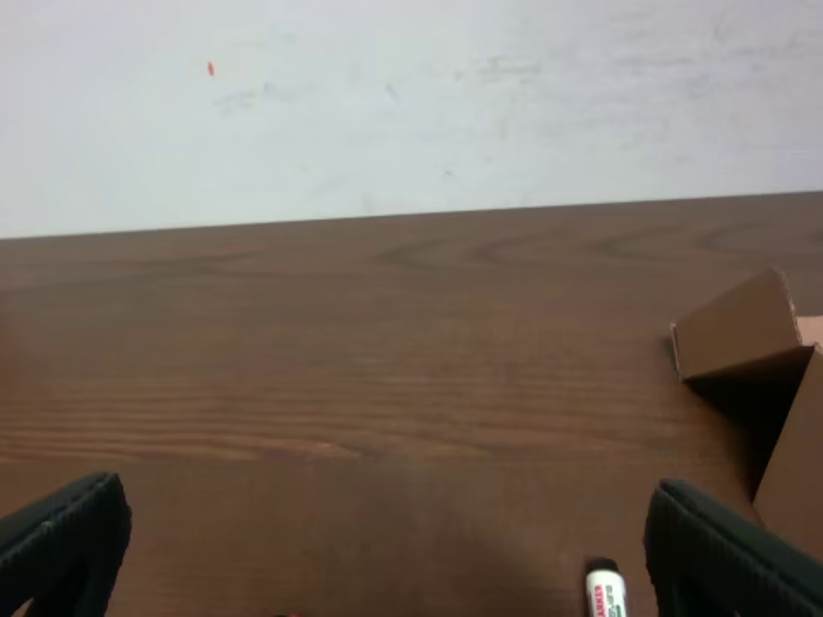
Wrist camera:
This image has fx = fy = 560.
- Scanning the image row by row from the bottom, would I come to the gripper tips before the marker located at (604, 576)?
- No
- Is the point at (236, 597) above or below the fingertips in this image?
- Below
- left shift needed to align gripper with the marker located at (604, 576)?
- No
